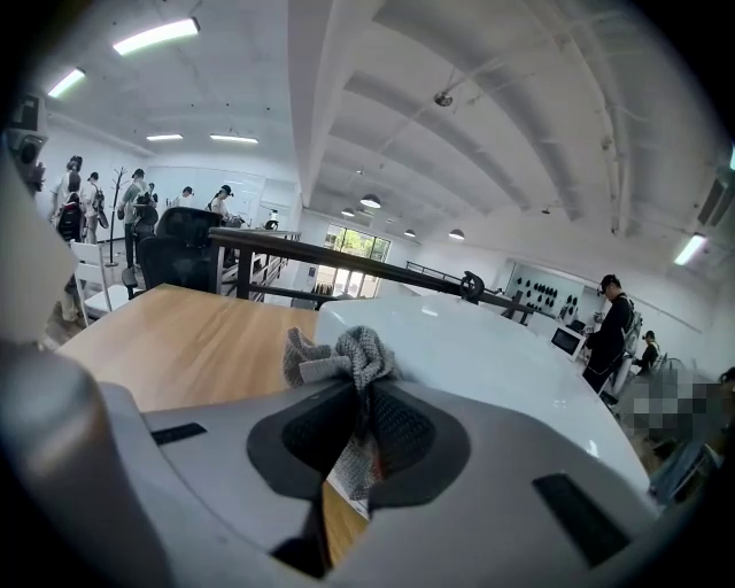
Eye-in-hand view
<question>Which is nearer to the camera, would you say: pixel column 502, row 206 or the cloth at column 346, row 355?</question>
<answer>the cloth at column 346, row 355</answer>
